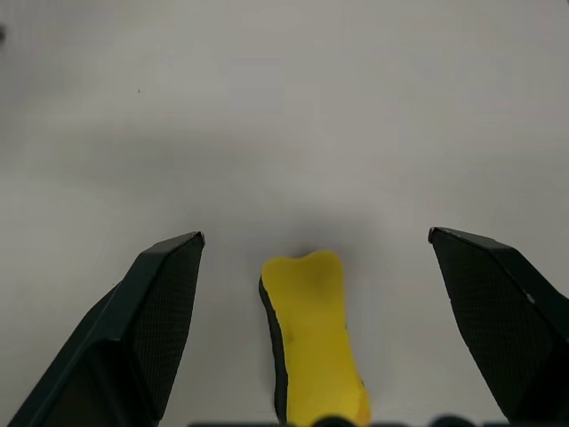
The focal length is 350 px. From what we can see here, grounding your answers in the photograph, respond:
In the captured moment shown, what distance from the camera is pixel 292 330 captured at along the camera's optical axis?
14.2 cm

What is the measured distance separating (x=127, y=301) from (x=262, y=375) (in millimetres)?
108

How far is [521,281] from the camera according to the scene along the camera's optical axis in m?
0.068

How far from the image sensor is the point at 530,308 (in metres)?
0.064

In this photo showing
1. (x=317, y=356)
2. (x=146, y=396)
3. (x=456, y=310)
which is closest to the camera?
(x=146, y=396)

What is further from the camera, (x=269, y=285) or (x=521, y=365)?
(x=269, y=285)

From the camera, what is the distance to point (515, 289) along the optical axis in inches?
2.65

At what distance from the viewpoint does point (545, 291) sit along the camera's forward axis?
66mm

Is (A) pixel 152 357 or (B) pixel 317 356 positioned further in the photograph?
(B) pixel 317 356

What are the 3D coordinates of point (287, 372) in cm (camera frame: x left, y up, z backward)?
(-0.3, -6.3, -13.8)

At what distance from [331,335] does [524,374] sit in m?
0.084

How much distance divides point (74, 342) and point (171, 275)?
2.3cm

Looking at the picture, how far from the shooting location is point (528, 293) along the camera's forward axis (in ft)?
0.214

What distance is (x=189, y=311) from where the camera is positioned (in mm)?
91

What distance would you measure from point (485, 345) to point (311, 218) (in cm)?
11.1

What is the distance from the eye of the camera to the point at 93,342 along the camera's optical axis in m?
0.057

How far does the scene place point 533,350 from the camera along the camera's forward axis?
2.48 inches

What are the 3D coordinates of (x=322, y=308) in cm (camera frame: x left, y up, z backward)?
(-1.8, -4.0, -14.7)

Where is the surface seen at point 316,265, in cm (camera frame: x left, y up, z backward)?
(-1.6, -2.3, -15.3)

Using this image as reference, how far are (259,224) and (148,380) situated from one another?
0.382ft

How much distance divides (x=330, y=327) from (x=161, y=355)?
0.291 feet

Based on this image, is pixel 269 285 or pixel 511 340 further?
pixel 269 285

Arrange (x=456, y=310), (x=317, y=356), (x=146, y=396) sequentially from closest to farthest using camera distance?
(x=146, y=396), (x=456, y=310), (x=317, y=356)
